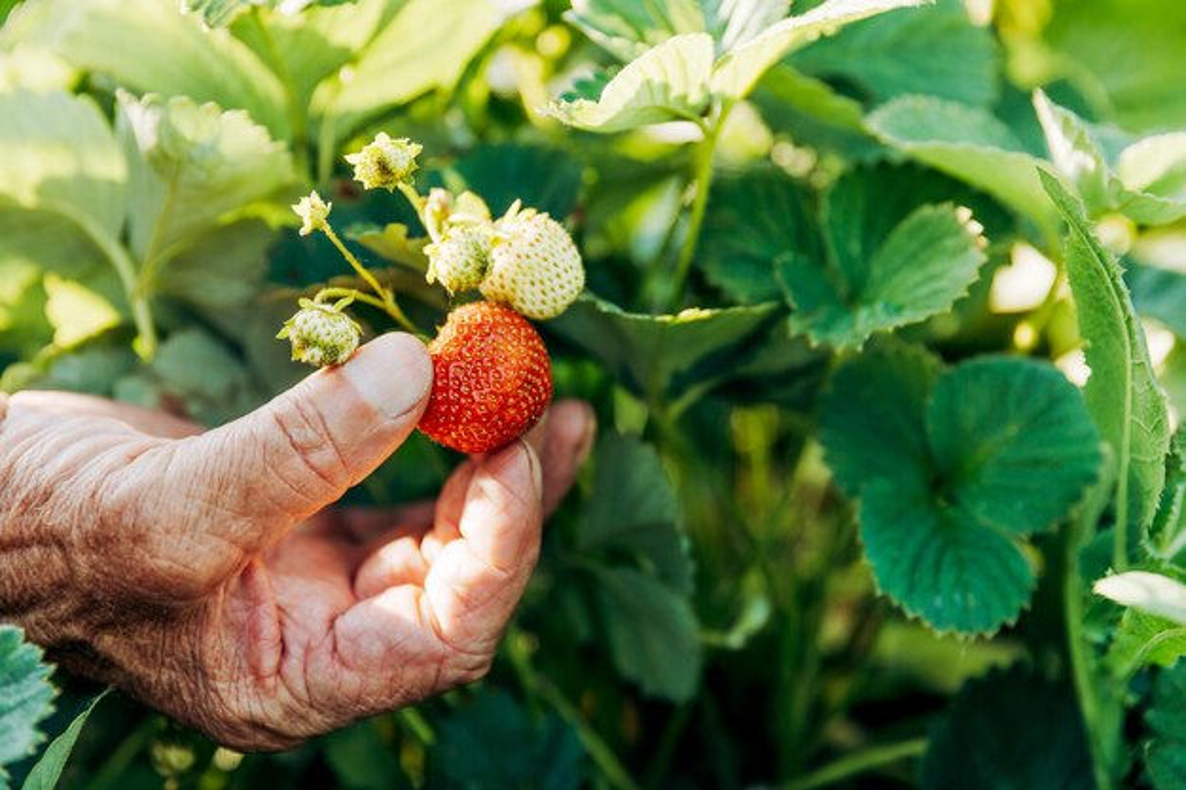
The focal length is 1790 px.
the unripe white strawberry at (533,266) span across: 2.3cm
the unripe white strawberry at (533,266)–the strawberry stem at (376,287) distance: 3.6cm
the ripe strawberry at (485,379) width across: 3.4cm
